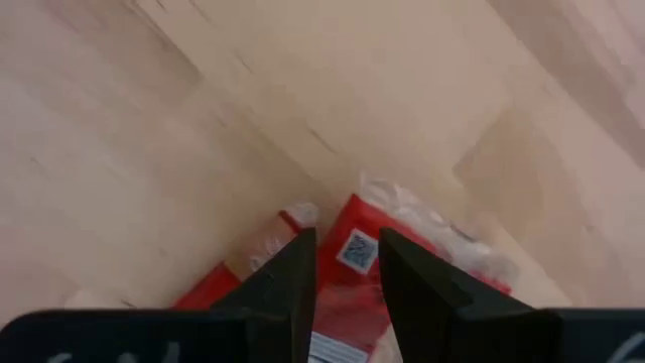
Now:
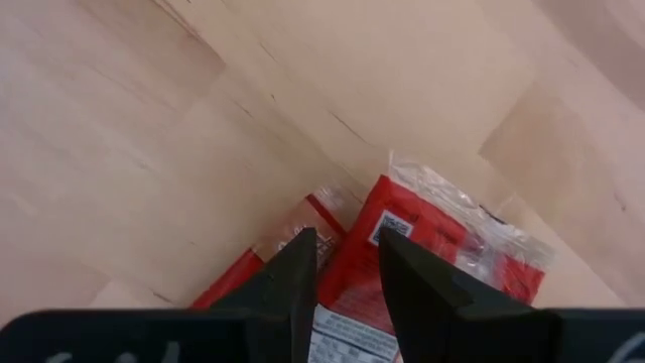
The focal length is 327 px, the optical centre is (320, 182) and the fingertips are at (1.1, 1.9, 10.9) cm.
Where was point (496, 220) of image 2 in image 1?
[466, 238]
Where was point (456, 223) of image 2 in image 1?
[425, 241]
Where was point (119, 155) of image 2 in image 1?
[95, 165]
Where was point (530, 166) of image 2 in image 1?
[501, 187]
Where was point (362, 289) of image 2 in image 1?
[329, 306]
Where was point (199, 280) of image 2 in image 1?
[170, 290]
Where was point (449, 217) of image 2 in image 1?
[419, 235]
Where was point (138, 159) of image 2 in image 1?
[114, 169]
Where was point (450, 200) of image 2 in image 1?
[421, 218]
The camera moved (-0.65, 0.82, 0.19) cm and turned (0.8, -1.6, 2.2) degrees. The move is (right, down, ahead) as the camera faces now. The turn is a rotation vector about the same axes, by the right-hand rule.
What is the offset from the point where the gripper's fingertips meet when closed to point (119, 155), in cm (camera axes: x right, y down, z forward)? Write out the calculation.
In image 1: (95, 165)
Lens distortion: small
Without the rotation = (95, 165) rotated by (-0.8, 1.6, -2.2) degrees = (108, 178)
Parallax in y = 178 − 155 = 23 px
Pixels from centre = 178 − 182 = -4 px
Depth = (focal length × move down − pixels from centre × move ahead) / parallax = (327 × 0.82 − (-4) × 0.19) / 23 = (268.14 − (-0.76)) / 23 = 268.9 / 23 = 11.7 cm
Right of the camera = (x − centre x) × depth / focal length = (119 − 320) × 11.7 / 327 = -7.2 cm
Down from the camera = (y − centre y) × depth / focal length = (155 − 182) × 11.7 / 327 = -1.0 cm
From the fingertips = (right, down, depth) − fingertips = (-7.2, -1.0, 11.7) − (1.1, 1.9, 10.9) = (-8.3, -2.9, 0.8) cm
Between the fingers? no
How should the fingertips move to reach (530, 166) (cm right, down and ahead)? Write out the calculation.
In image 1: (501, 187)
Lens distortion: small
Without the rotation = (501, 187) rotated by (-0.8, 1.6, -2.2) degrees = (513, 184)
Parallax in y = 184 − 166 = 18 px
Pixels from centre = 184 − 182 = 2 px
Depth = (focal length × move down − pixels from centre × move ahead) / parallax = (327 × 0.82 − 2 × 0.19) / 18 = (268.14 − 0.38) / 18 = 267.76 / 18 = 14.9 cm
Right of the camera = (x − centre x) × depth / focal length = (530 − 320) × 14.9 / 327 = 9.6 cm
Down from the camera = (y − centre y) × depth / focal length = (166 − 182) × 14.9 / 327 = -0.7 cm
From the fingertips = (right, down, depth) − fingertips = (9.6, -0.7, 14.9) − (1.1, 1.9, 10.9) = (8.5, -2.6, 4.0) cm
Between the fingers? no
